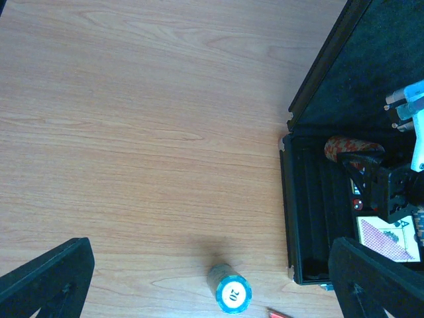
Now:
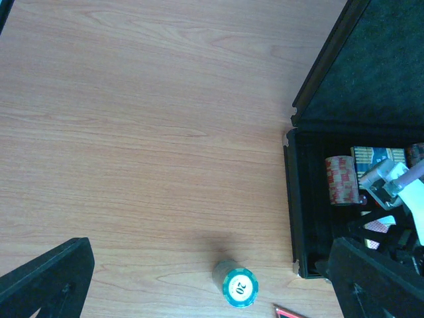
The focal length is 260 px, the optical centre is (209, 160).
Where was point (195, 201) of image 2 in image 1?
[190, 205]
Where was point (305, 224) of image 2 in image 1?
[300, 228]
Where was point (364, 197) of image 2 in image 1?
[359, 201]
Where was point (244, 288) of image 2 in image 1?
[237, 295]
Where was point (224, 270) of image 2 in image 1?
[218, 276]
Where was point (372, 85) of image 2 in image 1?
[369, 90]
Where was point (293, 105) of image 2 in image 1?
[289, 110]
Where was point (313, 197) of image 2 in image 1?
[308, 201]
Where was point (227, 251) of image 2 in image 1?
[222, 255]
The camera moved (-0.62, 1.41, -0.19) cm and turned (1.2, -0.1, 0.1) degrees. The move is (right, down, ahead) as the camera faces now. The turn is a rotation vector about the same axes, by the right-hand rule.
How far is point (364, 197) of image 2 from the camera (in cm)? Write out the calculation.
Match in image 1: (359, 201)
Lens distortion: small
With the camera's turn undone = (359, 201) rotated by (-1.2, 0.1, -0.1) degrees = (360, 206)
Disparity in y = 206 - 197 = 9 px, too small to triangulate
Depth ≈ 37.6 cm
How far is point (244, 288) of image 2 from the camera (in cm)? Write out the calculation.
Match in image 1: (237, 295)
Lens distortion: small
With the camera's turn undone = (237, 295) rotated by (-1.2, 0.1, -0.1) degrees = (238, 302)
Disparity in y = 302 - 288 = 14 px
Pixels from centre = 302 - 160 = 142 px
Depth = (focal length * move down - pixels from centre * move ahead) / disparity = (260 * 1.41 - 142 * (-0.19)) / 14 = (366.6 - (-26.98)) / 14 = 393.58 / 14 = 28.1 cm
